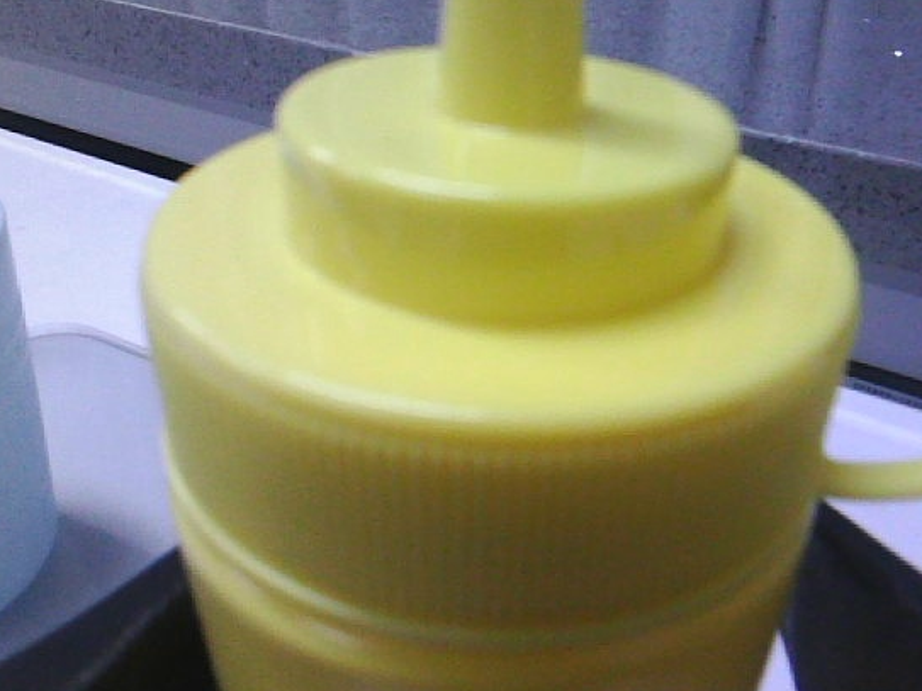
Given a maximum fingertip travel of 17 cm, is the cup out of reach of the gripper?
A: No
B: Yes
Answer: A
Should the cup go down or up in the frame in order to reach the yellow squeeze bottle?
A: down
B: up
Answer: B
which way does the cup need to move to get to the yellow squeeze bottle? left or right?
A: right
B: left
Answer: A
